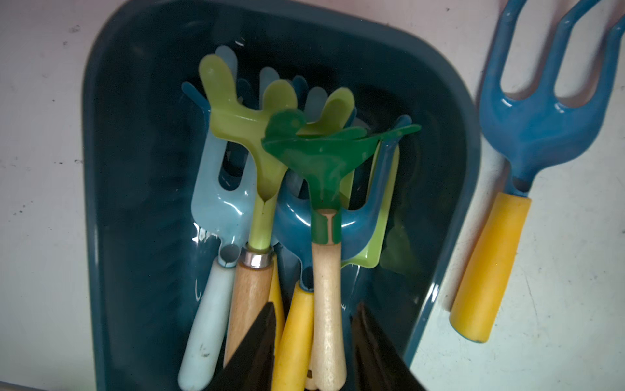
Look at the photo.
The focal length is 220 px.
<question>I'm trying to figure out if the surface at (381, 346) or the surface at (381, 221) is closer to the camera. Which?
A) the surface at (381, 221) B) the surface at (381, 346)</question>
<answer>B</answer>
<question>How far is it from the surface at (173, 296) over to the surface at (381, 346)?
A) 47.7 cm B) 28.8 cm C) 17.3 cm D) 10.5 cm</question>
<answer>C</answer>
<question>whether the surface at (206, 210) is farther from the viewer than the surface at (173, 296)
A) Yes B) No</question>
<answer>B</answer>
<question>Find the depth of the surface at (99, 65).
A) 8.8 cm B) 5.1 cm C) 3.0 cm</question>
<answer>A</answer>
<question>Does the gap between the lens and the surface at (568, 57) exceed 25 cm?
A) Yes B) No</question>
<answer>B</answer>
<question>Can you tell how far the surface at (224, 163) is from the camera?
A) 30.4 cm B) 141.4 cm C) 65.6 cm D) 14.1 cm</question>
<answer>D</answer>
